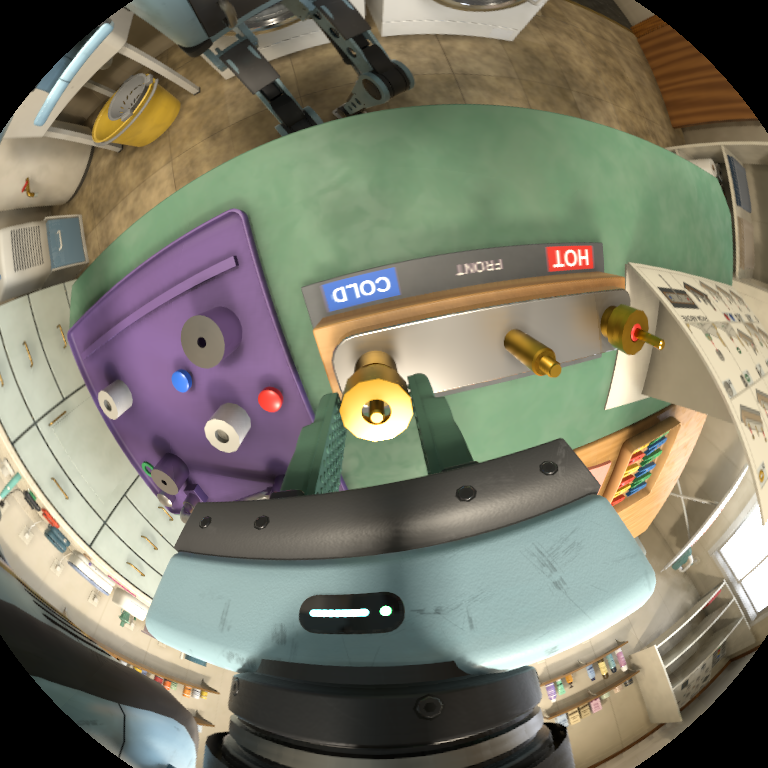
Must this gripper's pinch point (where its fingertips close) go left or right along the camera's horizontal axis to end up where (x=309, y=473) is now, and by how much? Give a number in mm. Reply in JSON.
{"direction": "left", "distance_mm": 22}

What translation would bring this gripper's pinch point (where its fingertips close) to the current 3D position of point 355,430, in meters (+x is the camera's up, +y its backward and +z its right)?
(-0.016, 0.008, -0.011)

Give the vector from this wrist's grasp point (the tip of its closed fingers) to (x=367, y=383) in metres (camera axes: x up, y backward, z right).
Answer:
(0.009, 0.020, -0.004)

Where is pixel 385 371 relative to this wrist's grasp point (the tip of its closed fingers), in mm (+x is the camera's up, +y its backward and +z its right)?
(15, 10, 5)

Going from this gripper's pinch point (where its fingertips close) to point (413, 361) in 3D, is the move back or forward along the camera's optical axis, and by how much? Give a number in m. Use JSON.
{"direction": "forward", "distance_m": 0.033}

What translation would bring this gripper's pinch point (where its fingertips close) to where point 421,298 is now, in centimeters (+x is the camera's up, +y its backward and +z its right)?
(7.3, -4.9, 3.3)

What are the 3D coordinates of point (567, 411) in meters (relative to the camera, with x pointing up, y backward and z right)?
(-0.034, -0.287, 0.225)

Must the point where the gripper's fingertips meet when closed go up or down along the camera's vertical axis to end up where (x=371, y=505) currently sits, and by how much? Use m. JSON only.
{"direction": "down", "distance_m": 0.019}

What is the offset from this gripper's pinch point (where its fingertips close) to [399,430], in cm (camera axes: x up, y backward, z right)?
(-1.6, 0.7, 1.3)

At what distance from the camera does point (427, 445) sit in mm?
93

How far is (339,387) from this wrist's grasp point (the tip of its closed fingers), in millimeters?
49

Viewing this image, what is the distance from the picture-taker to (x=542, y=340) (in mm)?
181

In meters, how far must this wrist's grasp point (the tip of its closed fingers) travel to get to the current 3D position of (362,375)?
0.020

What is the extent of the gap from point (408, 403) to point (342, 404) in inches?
1.30

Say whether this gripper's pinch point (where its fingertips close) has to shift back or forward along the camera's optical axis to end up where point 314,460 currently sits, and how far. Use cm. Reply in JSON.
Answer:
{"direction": "back", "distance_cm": 5.3}

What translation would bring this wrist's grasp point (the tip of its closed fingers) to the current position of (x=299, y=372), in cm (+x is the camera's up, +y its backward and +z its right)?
(1.9, -10.0, -7.5)

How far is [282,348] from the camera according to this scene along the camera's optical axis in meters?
0.227

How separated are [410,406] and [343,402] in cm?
3.4

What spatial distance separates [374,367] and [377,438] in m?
0.038

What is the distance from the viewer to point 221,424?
0.767 ft
